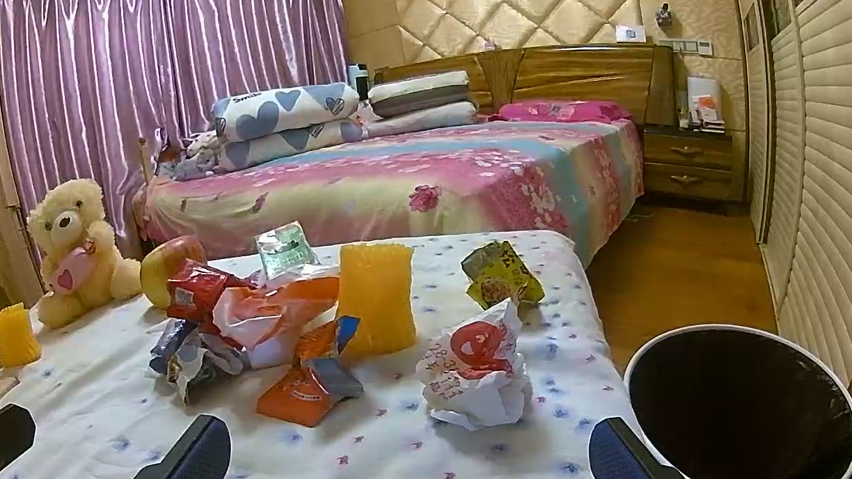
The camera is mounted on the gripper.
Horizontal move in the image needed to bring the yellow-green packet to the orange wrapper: left.
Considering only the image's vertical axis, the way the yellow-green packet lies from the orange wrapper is up.
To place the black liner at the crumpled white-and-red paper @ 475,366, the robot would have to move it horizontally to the left in the image.
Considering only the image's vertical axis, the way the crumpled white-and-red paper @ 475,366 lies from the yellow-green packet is down.
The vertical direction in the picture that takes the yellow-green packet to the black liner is down.
